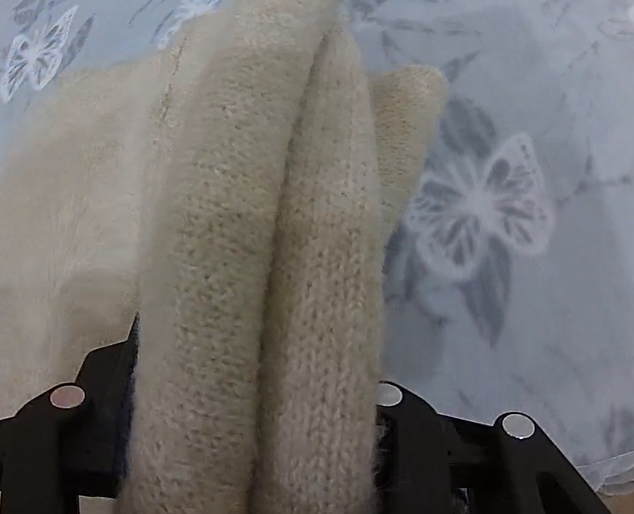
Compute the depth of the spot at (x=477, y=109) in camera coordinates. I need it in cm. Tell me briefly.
I'd estimate 19.0 cm.

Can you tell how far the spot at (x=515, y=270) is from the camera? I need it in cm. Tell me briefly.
Its depth is about 17.5 cm.

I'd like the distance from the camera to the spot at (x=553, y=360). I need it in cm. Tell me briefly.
The camera is 16.3 cm from the spot at (x=553, y=360).

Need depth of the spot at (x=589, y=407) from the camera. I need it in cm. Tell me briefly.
It's roughly 15.4 cm from the lens.

